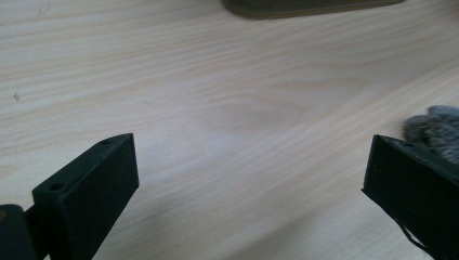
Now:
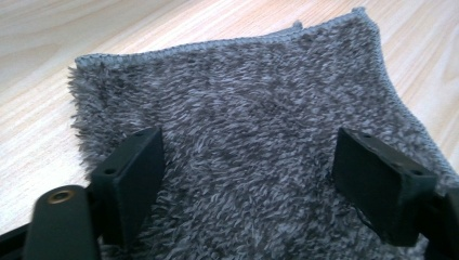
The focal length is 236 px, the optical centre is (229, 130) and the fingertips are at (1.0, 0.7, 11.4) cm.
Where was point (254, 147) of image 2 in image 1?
out of view
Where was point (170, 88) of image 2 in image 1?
out of view
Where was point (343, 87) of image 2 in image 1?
out of view
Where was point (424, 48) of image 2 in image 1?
out of view
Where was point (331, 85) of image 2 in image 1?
out of view
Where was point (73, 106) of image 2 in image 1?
[396, 132]
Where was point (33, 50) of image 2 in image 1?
[347, 80]
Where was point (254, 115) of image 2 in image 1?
out of view
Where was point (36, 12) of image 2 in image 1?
[341, 49]
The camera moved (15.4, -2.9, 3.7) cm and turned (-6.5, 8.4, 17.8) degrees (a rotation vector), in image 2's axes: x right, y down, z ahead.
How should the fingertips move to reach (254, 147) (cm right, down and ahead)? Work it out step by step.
Match in image 1: out of view, so can't triangulate
Depth ≈ 9.9 cm
Right of the camera = (x − centre x) × depth ÷ focal length = (254 − 229) × 9.9 ÷ 236 = 1.0 cm
Down from the camera = (y − centre y) × depth ÷ focal length = (147 − 130) × 9.9 ÷ 236 = 0.7 cm
Offset = (right, down, depth) − fingertips = (1.0, 0.7, 9.9) − (1.0, 0.7, 11.4) = (0.0, 0.0, -1.5) cm
Between the fingers? yes
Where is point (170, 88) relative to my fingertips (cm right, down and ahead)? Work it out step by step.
Match in image 1: out of view, so can't triangulate
Depth ≈ 11.2 cm
Right of the camera = (x − centre x) × depth ÷ focal length = (170 − 229) × 11.2 ÷ 236 = -2.8 cm
Down from the camera = (y − centre y) × depth ÷ focal length = (88 − 130) × 11.2 ÷ 236 = -2.0 cm
Offset = (right, down, depth) − fingertips = (-2.8, -2.0, 11.2) − (1.0, 0.7, 11.4) = (-3.8, -2.7, -0.2) cm
Between the fingers? no
